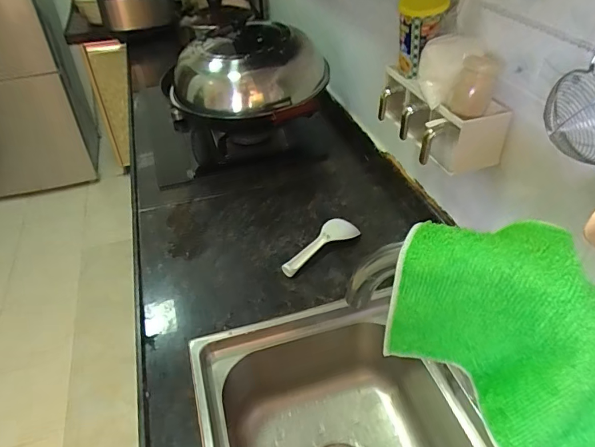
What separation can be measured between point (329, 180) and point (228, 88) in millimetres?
300

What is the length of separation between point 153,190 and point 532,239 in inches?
35.00

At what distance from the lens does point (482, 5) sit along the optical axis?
622 millimetres

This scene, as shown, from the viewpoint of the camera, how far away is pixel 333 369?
80.8cm

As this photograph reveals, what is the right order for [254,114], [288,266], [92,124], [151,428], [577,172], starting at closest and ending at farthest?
[577,172]
[151,428]
[288,266]
[254,114]
[92,124]

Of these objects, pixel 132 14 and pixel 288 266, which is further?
pixel 132 14

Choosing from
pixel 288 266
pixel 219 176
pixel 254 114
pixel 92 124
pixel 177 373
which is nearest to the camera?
pixel 177 373

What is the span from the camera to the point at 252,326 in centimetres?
71.7

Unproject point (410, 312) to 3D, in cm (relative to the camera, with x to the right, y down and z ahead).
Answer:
(8.8, 6.9, 34.1)

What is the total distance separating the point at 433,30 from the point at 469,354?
1.668 feet

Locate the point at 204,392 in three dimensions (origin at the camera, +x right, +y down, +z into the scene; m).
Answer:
(-0.138, 0.250, 0.652)

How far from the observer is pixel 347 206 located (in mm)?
942

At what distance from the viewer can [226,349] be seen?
27.73 inches

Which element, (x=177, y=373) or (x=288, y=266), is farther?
(x=288, y=266)

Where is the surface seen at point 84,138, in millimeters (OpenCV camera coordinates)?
(-1216, -485, 2521)

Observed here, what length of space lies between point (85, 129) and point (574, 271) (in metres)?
2.629

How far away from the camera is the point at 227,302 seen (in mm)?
746

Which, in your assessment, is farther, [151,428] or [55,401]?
[55,401]

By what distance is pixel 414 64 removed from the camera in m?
0.706

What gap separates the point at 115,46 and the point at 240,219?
3.989ft

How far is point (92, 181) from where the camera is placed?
2200 millimetres

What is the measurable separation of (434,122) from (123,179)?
189.7cm

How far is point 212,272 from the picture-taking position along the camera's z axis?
2.607 ft
